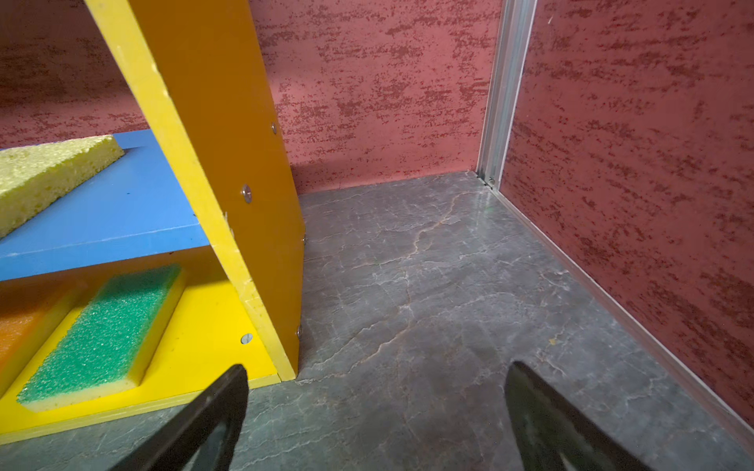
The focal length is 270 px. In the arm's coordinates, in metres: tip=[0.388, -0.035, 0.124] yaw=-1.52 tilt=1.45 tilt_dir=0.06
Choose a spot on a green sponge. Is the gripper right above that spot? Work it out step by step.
Green sponge: pixel (95, 365)
Where the gripper would land: below the picture
Offset right in the picture ≈ -0.214 m
Offset up in the picture ≈ 0.064 m
Picture right, in the arm's axes = (cos(yaw), sin(yaw)) = (cos(-1.52), sin(-1.52)) = (0.051, -0.999)
Picture up, in the arm's axes = (-sin(yaw), cos(yaw)) = (0.999, 0.051)
Move = offset right * picture right + offset up * picture up = -0.214 * (0.051, -0.999) + 0.064 * (0.999, 0.051) = (0.053, 0.217) m
Target = tip + move = (0.388, -0.035) + (0.053, 0.217) = (0.441, 0.182) m
Distance to move = sqrt(0.053^2 + 0.217^2) = 0.223 m
Lined up (within 0.02 m)? 0.223 >= 0.02, so no
